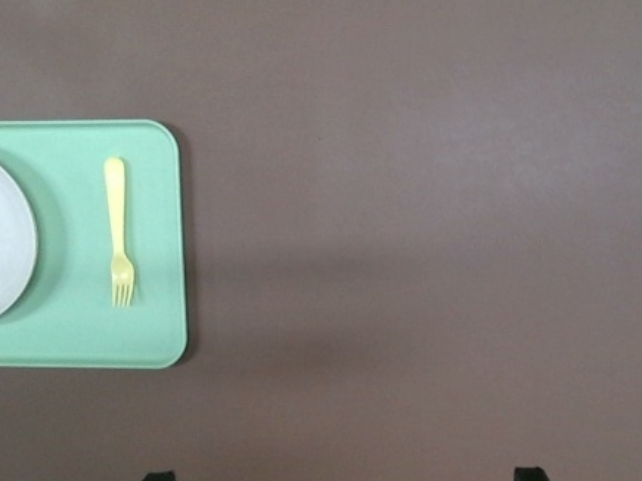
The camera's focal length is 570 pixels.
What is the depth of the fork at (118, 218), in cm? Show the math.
Physical size: about 15.7 cm
Edge pixels: (115, 158), (124, 305)
Size in pixels = sqrt((124 - 115)^2 + (305 - 158)^2) = 147 px
Depth = focal length * physical size / size in pixels = 570 * 15.7 / 147 = 60.9 cm
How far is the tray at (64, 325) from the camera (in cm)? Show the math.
Physical size: about 26.6 cm
Edge pixels: (47, 123), (47, 366)
Size in pixels = 366 - 123 = 243 px
Depth = focal length * physical size / size in pixels = 570 * 26.6 / 243 = 62.4 cm
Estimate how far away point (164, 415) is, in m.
0.64
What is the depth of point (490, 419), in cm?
61.7
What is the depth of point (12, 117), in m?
0.60
